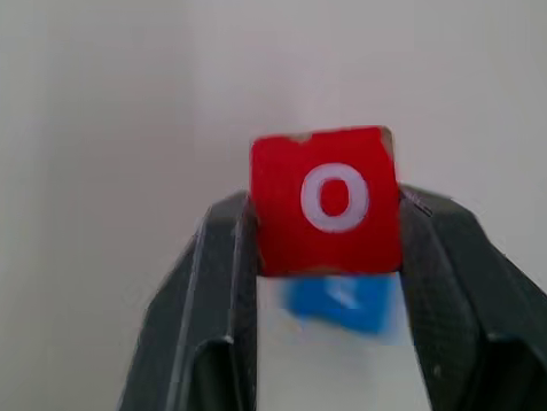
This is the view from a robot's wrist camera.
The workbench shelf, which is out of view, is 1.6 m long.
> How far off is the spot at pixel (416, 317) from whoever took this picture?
around 8.4 centimeters
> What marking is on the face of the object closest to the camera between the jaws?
It has a white ring shape, like a letter O or a zero.
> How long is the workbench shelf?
1.6 m
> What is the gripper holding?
A red block
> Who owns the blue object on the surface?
I can't tell from the photo who owns it.
